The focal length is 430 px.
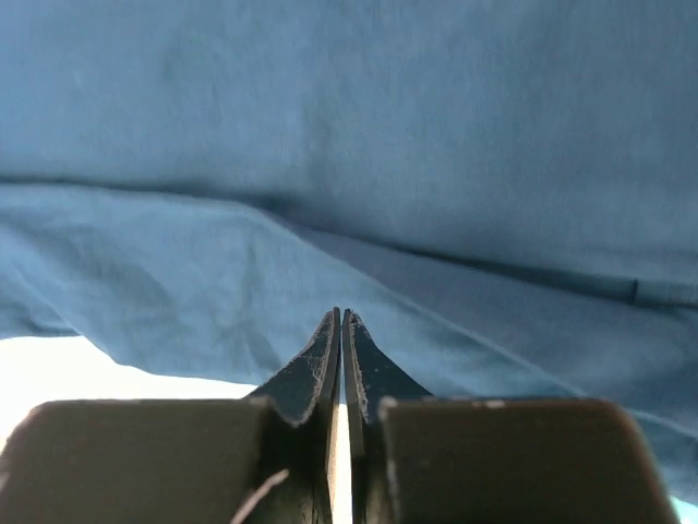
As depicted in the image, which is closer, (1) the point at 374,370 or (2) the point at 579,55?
(1) the point at 374,370

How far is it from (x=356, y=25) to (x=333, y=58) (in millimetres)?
15

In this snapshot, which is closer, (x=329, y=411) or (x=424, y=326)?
(x=329, y=411)

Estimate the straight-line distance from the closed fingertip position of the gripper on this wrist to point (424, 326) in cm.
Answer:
6.0

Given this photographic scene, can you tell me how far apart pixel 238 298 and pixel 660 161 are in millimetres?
191

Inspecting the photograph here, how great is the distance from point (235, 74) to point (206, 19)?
2.6cm

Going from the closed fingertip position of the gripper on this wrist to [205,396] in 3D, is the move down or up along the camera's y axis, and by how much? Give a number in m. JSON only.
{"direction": "down", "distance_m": 0.059}

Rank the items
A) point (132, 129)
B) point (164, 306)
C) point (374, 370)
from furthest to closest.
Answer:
1. point (164, 306)
2. point (132, 129)
3. point (374, 370)

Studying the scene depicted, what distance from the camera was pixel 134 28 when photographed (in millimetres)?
196

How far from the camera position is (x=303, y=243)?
20.2 centimetres

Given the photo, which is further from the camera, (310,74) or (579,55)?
(310,74)

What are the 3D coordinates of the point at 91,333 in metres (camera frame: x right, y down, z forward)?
(-0.159, 0.044, 0.262)

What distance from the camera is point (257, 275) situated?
0.708 feet

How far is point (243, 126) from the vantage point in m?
0.193

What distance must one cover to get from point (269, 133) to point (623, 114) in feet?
0.451

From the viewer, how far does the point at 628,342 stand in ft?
0.552

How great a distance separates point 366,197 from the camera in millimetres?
185

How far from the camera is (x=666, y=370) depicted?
0.542 feet

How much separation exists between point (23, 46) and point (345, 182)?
0.188 meters

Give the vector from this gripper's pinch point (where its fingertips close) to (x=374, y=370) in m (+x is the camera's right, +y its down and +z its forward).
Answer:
(0.008, 0.003, -0.056)

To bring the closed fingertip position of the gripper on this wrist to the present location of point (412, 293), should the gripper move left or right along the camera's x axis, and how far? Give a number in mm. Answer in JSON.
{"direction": "right", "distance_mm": 31}

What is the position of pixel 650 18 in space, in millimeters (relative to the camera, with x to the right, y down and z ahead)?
(98, -79, 136)

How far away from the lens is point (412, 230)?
183 mm

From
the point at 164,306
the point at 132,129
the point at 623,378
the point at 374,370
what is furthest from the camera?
the point at 164,306

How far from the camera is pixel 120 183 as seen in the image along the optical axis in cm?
22.6

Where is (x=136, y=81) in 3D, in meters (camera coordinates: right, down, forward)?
(-0.102, -0.088, 0.204)

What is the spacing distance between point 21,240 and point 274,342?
0.163 m
